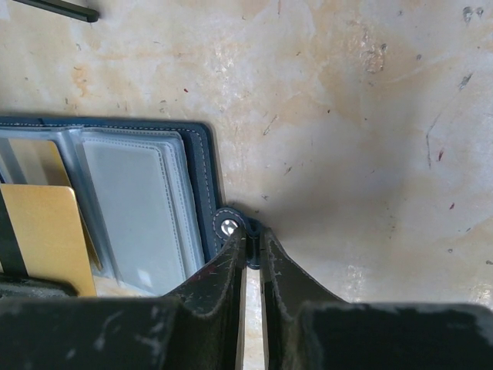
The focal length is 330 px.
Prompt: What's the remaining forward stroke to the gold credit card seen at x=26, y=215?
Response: 1.8 centimeters

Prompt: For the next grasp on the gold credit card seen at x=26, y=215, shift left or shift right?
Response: Left

